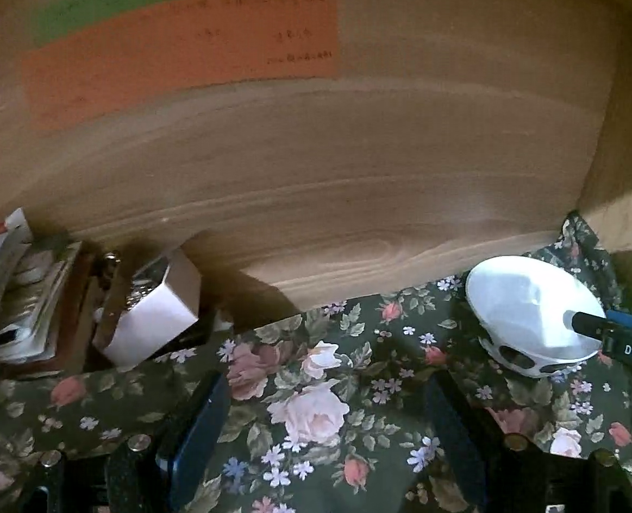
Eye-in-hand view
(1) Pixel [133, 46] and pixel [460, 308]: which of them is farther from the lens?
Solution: Pixel [460, 308]
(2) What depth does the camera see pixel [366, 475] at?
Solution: 183 millimetres
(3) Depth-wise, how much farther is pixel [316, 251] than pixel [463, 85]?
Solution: 66 millimetres
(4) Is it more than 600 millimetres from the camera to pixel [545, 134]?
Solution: No
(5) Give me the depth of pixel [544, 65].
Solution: 205 millimetres
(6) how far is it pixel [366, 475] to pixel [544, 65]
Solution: 357 millimetres
